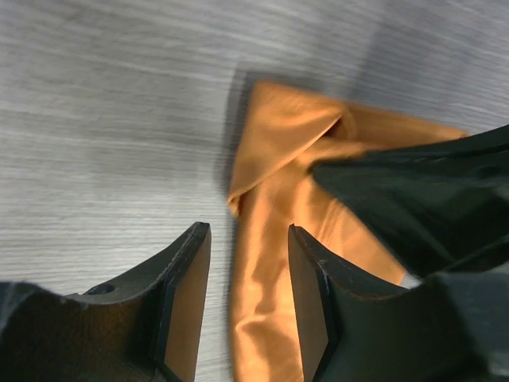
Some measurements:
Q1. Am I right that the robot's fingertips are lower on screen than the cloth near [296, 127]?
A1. yes

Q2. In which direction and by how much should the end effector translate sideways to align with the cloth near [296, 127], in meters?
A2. 0.025 meters right

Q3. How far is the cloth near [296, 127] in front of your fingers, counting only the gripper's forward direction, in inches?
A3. 2.0 inches

